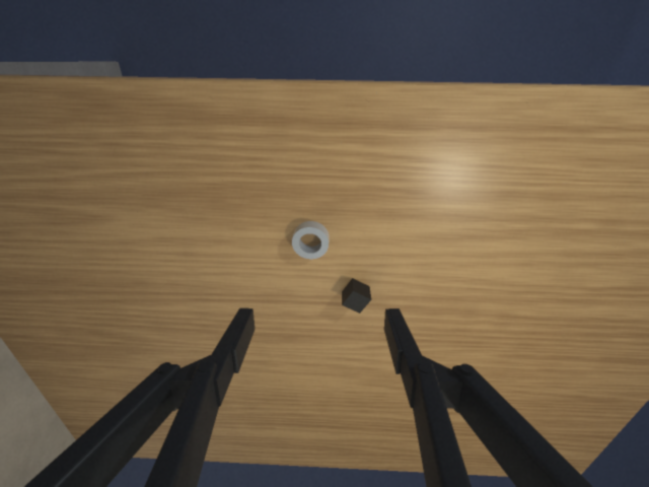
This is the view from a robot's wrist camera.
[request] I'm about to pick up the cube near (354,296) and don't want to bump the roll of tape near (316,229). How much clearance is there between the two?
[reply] 69 mm
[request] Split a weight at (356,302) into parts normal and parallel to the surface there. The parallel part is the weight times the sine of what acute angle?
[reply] 0°
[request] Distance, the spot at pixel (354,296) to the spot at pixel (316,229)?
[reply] 119 mm
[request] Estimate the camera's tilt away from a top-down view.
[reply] 31°
